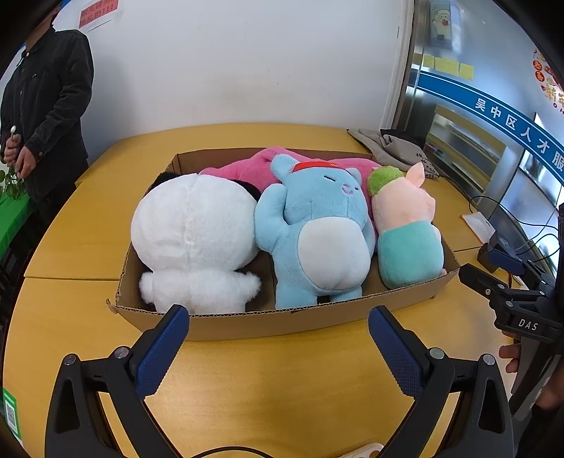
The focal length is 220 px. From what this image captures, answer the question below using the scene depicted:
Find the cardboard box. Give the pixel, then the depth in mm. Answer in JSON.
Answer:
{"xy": [268, 325], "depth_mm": 204}

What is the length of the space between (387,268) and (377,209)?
0.087m

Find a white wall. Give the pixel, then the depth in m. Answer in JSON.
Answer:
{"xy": [246, 63], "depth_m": 0.631}

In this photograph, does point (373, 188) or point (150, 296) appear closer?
point (150, 296)

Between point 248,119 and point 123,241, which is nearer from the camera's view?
point 123,241

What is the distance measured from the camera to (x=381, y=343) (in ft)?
0.298

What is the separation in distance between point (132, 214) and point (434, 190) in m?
0.868

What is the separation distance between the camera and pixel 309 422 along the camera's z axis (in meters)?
0.168

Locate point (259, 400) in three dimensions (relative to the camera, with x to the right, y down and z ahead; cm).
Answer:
(-2.1, 16.8, 18.4)

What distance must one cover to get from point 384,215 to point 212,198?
0.227 metres

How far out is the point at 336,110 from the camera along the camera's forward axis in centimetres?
83.8

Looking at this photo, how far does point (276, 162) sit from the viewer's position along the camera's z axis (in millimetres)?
276

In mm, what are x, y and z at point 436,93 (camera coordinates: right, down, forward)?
(720, -684, 615)

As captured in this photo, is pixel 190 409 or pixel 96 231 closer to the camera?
pixel 190 409

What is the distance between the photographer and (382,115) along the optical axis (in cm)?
87.3

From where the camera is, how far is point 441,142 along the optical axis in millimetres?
704

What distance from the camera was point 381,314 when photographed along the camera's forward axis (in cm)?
9.5

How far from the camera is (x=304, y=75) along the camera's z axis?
701 mm

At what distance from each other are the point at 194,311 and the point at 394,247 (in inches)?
10.22

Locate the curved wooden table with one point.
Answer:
[88, 218]
